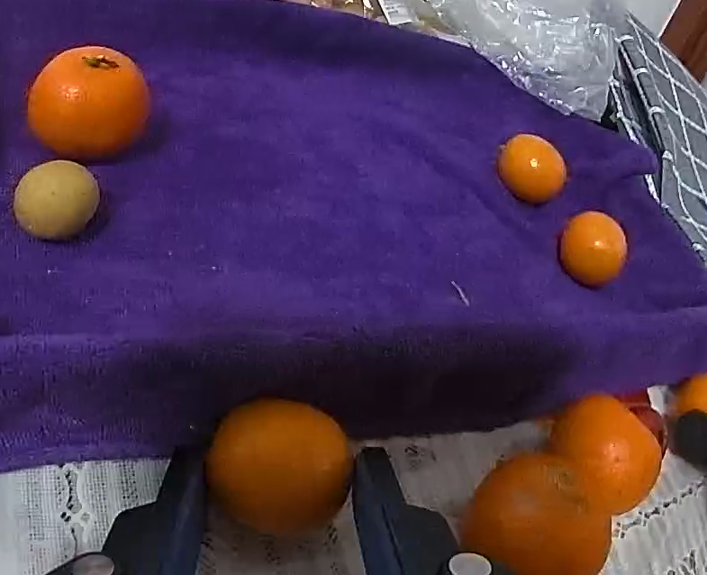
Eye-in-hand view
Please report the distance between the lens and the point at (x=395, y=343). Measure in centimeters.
That's 12.8 centimeters.
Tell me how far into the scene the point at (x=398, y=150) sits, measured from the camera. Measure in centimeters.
25.3 centimeters.
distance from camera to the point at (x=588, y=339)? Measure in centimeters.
I'd estimate 16.0 centimeters.
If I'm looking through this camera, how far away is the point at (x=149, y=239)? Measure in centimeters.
Somewhere near 16.3 centimeters.
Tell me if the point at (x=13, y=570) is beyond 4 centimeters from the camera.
Yes.
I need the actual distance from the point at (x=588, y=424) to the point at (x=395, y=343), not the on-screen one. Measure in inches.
About 2.7 inches.
